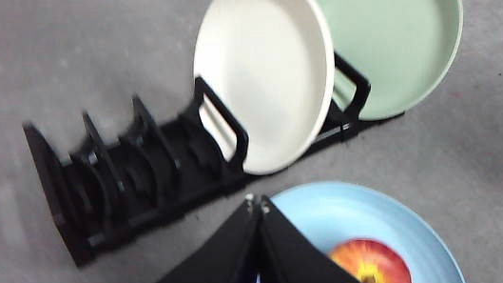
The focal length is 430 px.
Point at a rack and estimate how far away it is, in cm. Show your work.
Location: (120, 189)
Opposite edges: (46, 196), (244, 130)
Span in pixels = √((244 − 46)² + (196 − 130)²) = 209 px
Real span ≈ 17.8 cm
Distance from the camera = focal length × real span / span in pixels = 430 × 17.8 / 209 = 36.6 cm
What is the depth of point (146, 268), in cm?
39.1
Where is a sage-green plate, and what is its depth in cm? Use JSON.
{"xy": [390, 2], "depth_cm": 51.1}
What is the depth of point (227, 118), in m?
0.429
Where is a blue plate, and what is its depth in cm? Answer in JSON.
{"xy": [331, 212], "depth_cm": 43.0}
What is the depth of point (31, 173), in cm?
45.6
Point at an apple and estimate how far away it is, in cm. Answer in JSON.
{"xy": [367, 259], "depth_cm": 37.2}
